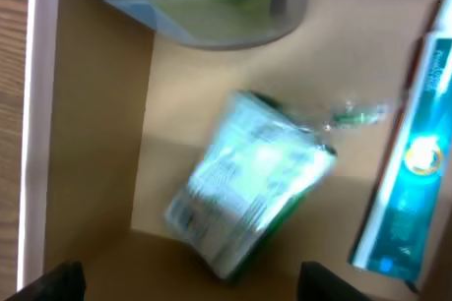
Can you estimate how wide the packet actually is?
5.4 cm
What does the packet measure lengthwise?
9.0 cm
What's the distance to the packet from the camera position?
16.7 cm
